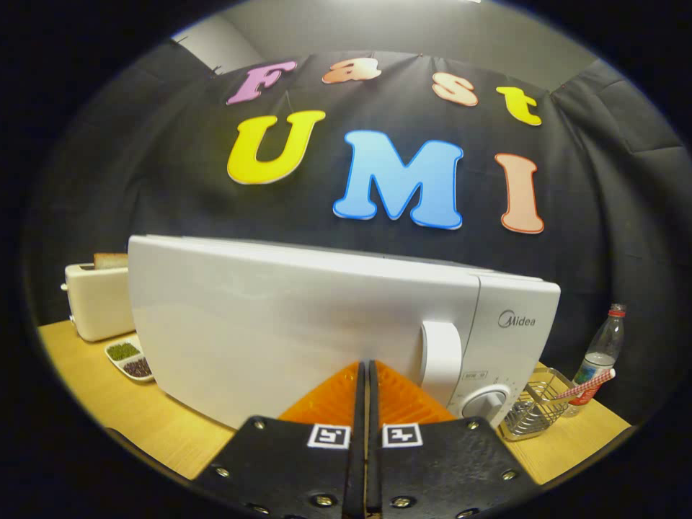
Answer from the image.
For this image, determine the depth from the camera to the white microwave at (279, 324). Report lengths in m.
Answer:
Around 0.133 m.
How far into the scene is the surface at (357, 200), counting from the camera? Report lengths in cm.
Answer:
It's about 57.5 cm away.
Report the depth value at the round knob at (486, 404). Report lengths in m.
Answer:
Maybe 0.108 m.
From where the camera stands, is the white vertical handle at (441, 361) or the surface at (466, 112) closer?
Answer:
It looks like the white vertical handle at (441, 361) is nearer.
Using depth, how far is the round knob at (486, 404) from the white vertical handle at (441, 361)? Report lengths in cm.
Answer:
About 6.9 cm, straight-line.
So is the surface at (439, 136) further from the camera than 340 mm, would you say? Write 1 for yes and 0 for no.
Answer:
1
